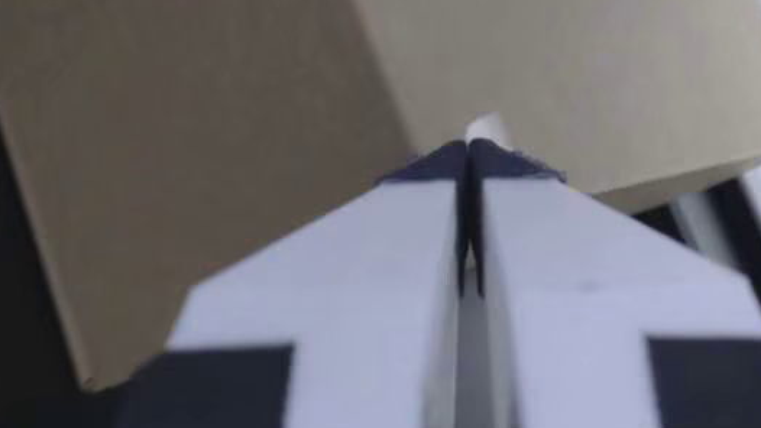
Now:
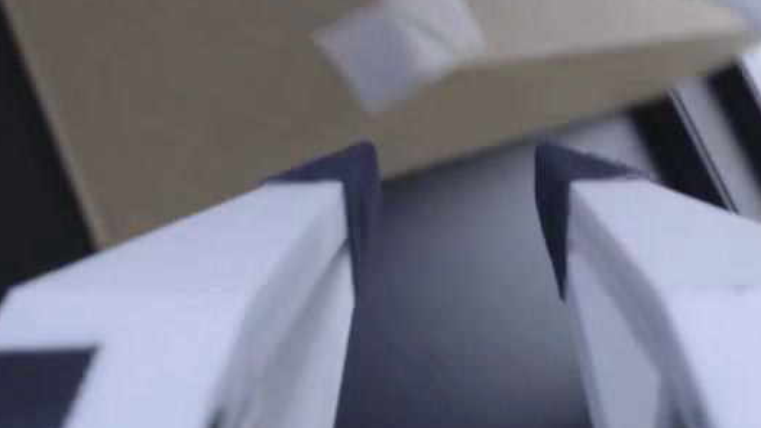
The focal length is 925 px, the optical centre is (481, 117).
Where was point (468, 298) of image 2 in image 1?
[452, 425]
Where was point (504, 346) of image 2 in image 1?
out of view
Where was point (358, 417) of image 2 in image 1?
out of view
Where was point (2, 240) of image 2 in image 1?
out of view
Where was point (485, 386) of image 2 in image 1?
out of view
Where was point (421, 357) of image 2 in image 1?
out of view
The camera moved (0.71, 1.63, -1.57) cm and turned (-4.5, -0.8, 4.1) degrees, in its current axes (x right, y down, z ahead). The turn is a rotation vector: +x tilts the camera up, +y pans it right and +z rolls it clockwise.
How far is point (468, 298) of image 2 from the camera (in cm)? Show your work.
Match in image 1: (452, 425)
Lens distortion: small
With the camera's turn undone = (452, 425) rotated by (4.5, 0.8, -4.1) degrees = (484, 347)
Disparity in y = 347 − 298 = 49 px
Pixels from centre = 347 − 117 = 230 px
Depth = (focal length × move down − pixels from centre × move ahead) / disparity = (925 × 1.63 − 230 × (-1.57)) / 49 = (1507.75 − (-361.1)) / 49 = 1868.85 / 49 = 38.1 cm
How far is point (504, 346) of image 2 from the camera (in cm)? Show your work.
Match in image 1: out of view, so can't triangulate
Depth by eye ≈ 38.1 cm
